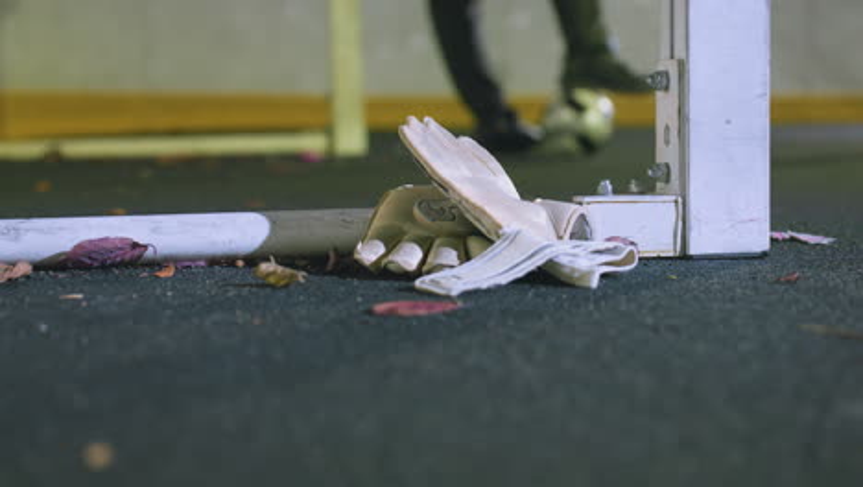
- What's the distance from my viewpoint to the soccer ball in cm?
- 328 cm.
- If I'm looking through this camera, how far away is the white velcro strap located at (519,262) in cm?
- I'd estimate 139 cm.
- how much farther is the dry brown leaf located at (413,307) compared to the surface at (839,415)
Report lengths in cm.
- By about 26 cm.
